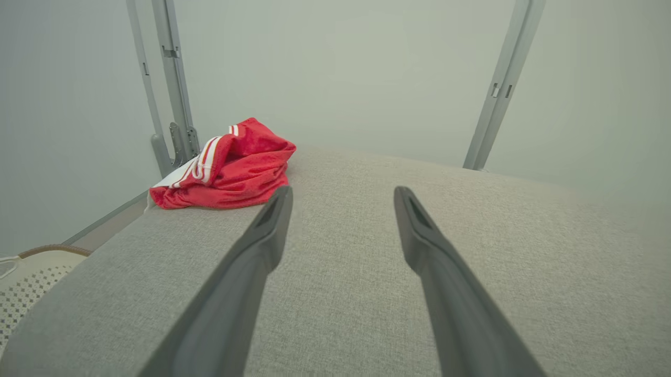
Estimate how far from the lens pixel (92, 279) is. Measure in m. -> 0.245 m
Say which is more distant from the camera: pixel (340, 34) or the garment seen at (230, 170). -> pixel (340, 34)
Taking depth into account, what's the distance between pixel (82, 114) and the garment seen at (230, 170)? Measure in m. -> 0.572 m
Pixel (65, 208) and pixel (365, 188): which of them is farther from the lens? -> pixel (65, 208)
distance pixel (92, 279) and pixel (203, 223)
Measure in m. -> 0.116 m
